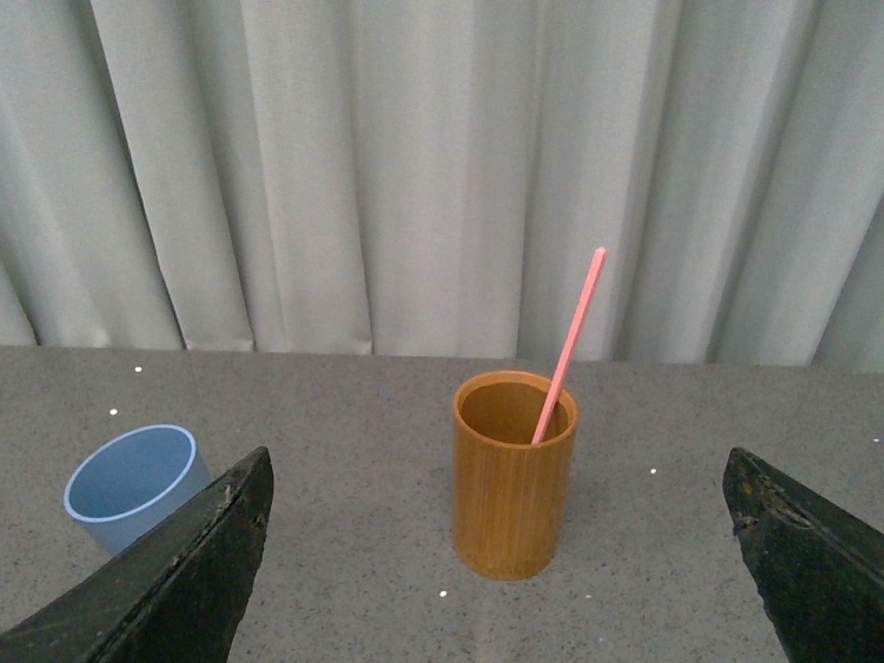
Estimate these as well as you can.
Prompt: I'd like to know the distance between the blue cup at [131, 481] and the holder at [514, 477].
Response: roughly 26.3 cm

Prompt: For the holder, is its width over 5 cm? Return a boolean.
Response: true

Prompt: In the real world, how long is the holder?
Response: roughly 14.8 cm

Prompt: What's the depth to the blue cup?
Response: roughly 37.8 cm

